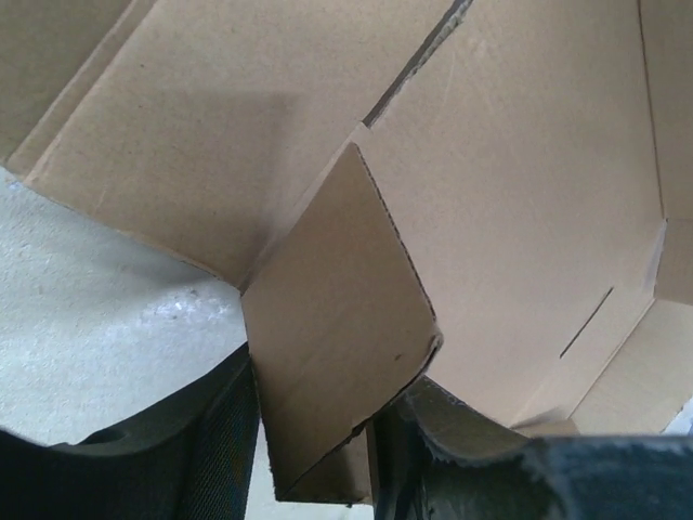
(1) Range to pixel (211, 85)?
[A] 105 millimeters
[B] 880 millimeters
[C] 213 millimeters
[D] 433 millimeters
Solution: [A] 105 millimeters
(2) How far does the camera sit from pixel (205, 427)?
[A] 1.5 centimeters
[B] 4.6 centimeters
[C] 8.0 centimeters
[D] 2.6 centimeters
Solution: [C] 8.0 centimeters
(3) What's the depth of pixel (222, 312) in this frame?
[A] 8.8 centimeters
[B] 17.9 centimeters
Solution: [B] 17.9 centimeters
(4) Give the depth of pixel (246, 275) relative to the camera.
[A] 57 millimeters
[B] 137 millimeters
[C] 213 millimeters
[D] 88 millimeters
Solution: [B] 137 millimeters
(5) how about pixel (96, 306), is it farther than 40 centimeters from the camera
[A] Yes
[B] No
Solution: [B] No
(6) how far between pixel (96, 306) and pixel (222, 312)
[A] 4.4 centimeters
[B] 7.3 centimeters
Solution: [A] 4.4 centimeters
